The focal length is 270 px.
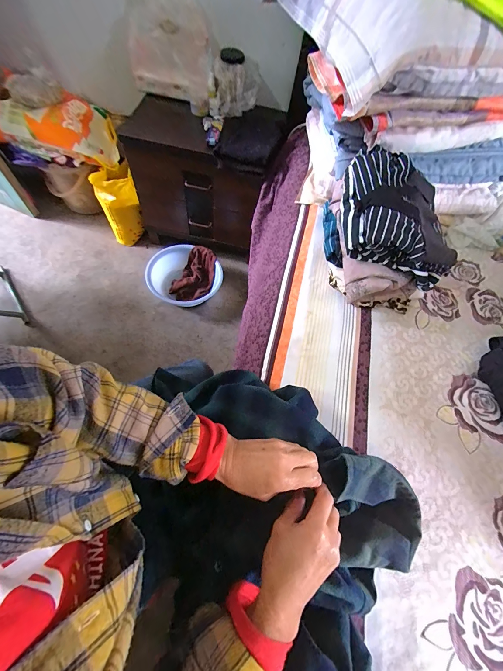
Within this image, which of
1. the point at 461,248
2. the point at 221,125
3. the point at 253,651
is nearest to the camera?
the point at 253,651

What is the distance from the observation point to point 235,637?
258 mm

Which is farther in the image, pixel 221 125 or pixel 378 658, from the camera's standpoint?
pixel 221 125

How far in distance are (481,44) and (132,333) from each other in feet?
4.39

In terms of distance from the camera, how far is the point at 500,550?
1.431 feet

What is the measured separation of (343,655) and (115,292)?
1.42 meters

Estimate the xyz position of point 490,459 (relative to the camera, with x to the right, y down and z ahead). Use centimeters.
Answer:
(44.3, 23.1, 50.6)

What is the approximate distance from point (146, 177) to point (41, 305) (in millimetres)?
778

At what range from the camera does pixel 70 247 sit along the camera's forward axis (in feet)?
4.84

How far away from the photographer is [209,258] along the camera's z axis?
4.445 feet

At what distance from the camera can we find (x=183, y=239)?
1.41 m

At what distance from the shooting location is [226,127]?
1052mm

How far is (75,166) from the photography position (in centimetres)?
129.5

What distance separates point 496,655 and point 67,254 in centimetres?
190.3

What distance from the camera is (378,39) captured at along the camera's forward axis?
47.9cm

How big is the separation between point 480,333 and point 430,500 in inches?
17.07

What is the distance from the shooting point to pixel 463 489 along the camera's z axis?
46.9cm

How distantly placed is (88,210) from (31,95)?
51.1 centimetres

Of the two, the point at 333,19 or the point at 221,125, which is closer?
the point at 333,19

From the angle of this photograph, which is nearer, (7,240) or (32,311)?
(32,311)

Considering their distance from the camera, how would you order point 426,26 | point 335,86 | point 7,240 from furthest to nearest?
point 7,240, point 335,86, point 426,26

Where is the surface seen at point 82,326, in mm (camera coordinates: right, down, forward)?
(-778, -43, 1255)

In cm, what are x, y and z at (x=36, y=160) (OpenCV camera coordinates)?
(-102.9, -83.3, 130.1)
